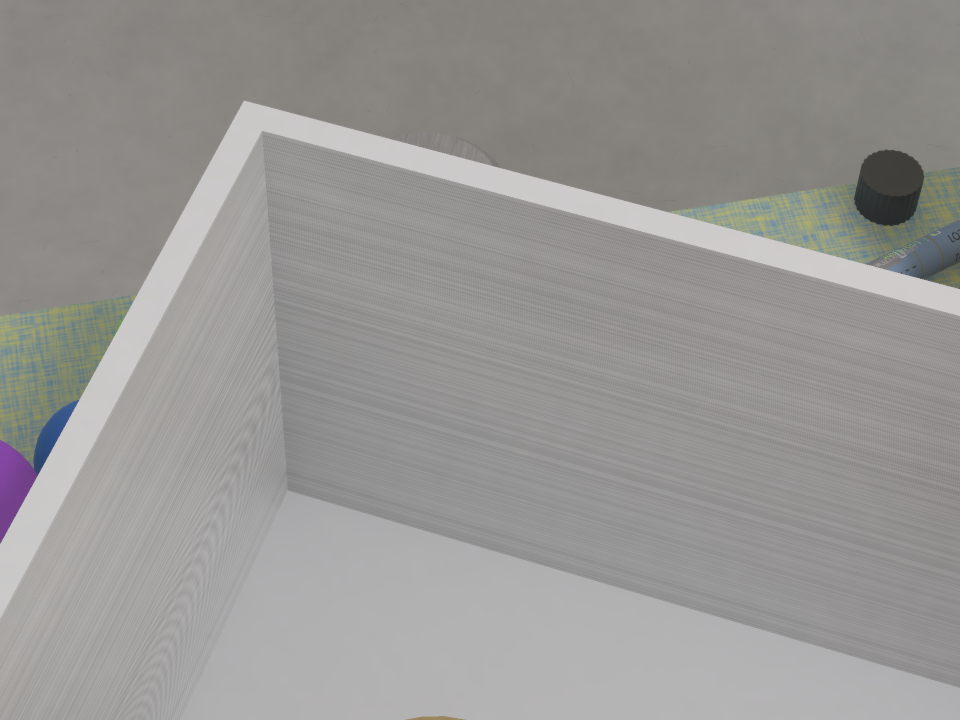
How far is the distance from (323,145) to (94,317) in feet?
0.871

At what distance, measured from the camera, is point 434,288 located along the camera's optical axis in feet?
2.740

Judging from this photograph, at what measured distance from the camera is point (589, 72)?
83.10 inches

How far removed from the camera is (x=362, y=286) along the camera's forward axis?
84.8 cm

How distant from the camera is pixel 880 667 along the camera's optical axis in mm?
927

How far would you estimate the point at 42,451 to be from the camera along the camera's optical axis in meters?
0.934

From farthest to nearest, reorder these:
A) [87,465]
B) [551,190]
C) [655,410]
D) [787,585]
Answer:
[787,585] → [655,410] → [551,190] → [87,465]

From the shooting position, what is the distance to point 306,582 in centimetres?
94.4

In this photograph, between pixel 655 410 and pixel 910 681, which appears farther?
pixel 910 681

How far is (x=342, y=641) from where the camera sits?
0.928 m

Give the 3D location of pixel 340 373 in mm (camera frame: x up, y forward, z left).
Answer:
(-5, 894, 53)

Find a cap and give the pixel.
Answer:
(888, 187)

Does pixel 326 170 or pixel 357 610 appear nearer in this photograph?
pixel 326 170

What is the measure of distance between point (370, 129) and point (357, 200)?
1260mm

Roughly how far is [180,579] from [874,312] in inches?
10.62

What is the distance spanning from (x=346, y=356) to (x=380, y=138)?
0.115 meters

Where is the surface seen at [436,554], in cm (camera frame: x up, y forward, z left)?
(-7.9, 95.4, 1.8)

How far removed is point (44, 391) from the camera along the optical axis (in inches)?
39.49
